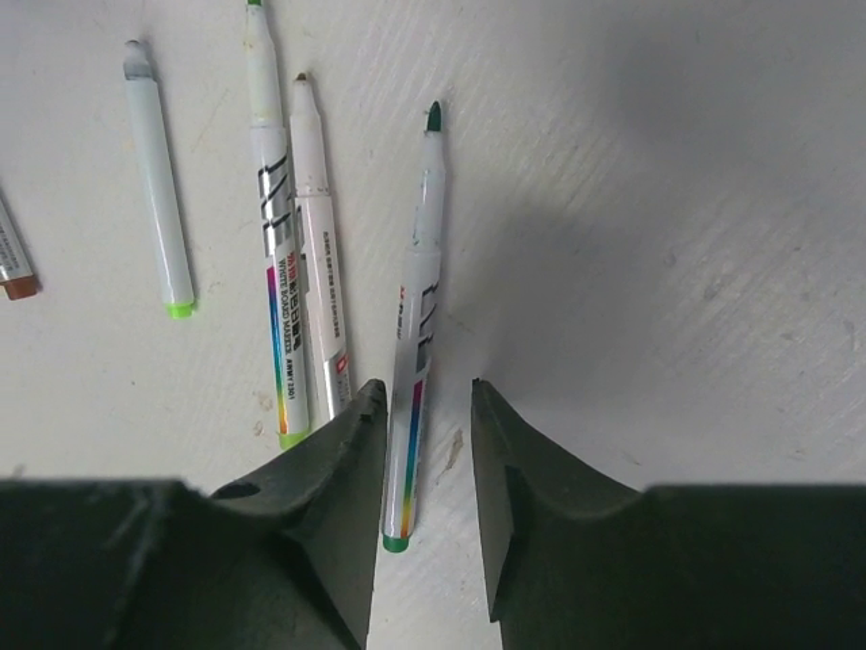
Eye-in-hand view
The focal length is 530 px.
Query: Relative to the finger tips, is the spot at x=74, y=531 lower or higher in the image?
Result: Lower
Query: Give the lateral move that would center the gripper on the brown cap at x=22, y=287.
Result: Left by 155 millimetres
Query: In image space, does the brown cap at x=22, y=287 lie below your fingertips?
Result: No
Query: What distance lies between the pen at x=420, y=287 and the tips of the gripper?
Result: 30 millimetres
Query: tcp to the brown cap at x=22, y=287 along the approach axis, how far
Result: 56 millimetres
